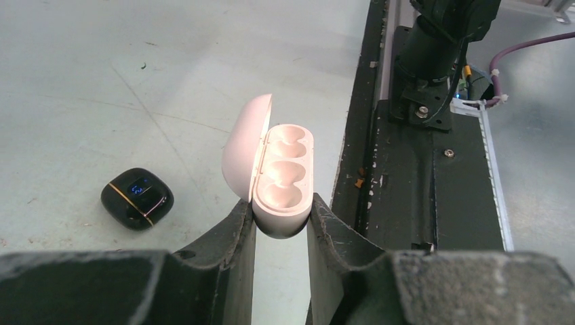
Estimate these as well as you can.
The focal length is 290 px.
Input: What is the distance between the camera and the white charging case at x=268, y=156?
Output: Around 12.9 cm.
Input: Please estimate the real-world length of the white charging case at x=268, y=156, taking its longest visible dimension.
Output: It's about 6.2 cm long.
